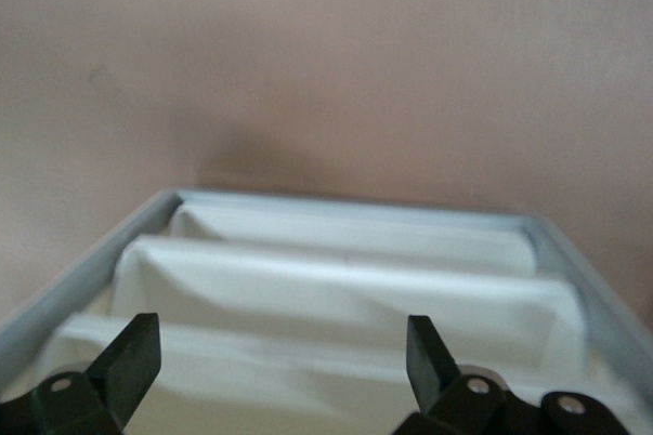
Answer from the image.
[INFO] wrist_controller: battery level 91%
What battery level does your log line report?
The log line reports a battery level of 91%.
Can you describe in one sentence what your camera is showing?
Two black gripper fingers are in front of a blurry grey-framed unit with several white panels or compartments, with a plain pinkish-brown surface behind it.
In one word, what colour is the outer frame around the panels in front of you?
Grey
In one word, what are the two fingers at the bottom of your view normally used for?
Gripping
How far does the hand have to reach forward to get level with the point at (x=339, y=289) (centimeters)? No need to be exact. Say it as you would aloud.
eight centimetres
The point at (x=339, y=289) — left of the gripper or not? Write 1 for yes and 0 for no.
0
